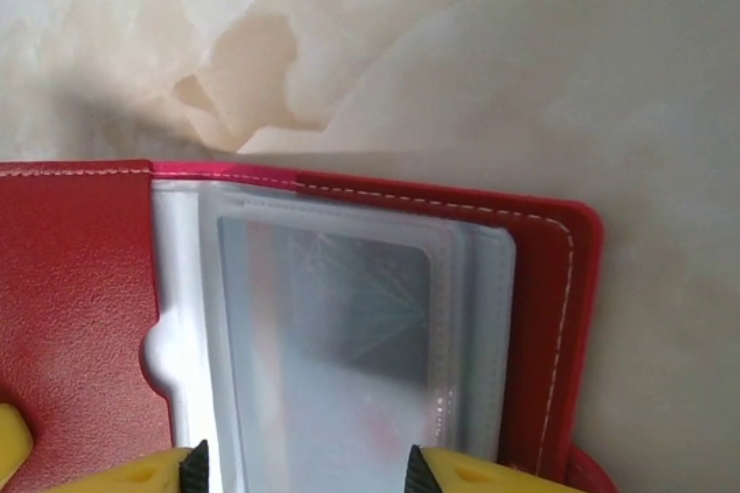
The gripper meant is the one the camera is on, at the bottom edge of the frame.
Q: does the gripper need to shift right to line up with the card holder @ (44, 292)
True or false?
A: False
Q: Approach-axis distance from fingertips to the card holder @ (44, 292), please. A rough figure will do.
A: 2 in
